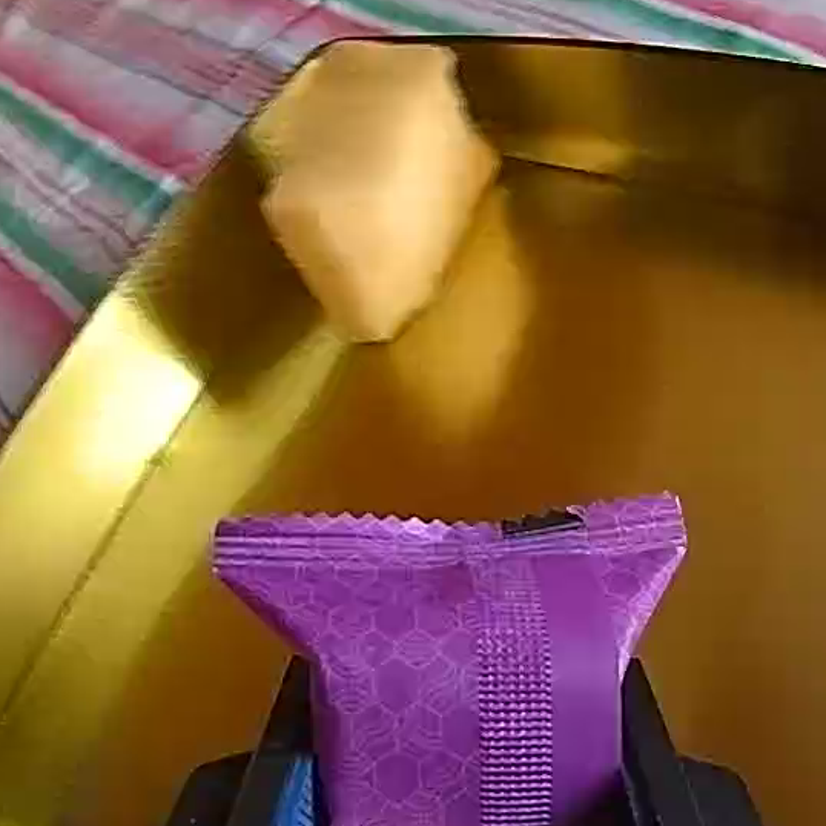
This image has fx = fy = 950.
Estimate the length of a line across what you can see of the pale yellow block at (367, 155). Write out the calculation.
Physical size ≈ 8.2 cm
Endpoints: (322, 49), (430, 304)
Size in the image = √((430 - 322)² + (304 - 49)²) = 277 px
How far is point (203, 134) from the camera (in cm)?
37.1
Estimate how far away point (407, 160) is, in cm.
24.1
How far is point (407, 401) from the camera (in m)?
0.267
